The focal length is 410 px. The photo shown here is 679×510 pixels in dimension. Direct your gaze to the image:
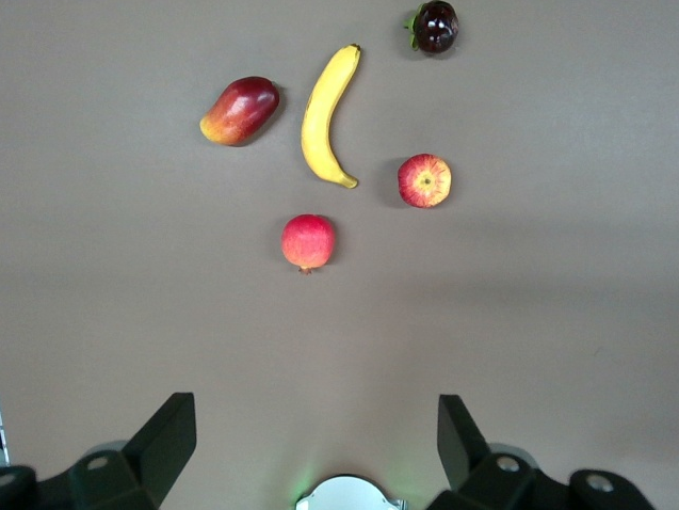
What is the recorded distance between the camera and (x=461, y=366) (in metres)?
0.667

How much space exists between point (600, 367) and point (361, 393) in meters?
0.384

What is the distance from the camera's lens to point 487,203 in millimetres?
608

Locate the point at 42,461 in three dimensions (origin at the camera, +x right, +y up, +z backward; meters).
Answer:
(-0.569, -0.395, -0.784)

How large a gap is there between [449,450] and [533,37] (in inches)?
23.45

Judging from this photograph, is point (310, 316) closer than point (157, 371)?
Yes

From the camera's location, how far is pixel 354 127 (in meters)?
0.603

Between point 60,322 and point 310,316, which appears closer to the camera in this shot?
point 310,316

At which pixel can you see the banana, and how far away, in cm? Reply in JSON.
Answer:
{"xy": [323, 111], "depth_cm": 56.5}

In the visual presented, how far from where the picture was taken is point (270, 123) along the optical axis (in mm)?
613

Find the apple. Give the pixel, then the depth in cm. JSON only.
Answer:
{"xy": [424, 179], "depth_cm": 54.8}

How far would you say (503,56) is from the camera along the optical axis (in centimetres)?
56.4

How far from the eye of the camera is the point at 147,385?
72.9cm

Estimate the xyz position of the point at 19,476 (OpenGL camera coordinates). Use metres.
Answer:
(-0.076, -0.053, -0.098)

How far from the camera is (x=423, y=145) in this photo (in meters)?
0.599

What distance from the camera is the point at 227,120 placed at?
1.857 ft

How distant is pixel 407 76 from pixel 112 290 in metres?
0.583

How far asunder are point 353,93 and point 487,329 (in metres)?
0.413

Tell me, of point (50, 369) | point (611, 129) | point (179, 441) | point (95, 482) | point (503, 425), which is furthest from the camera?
point (50, 369)
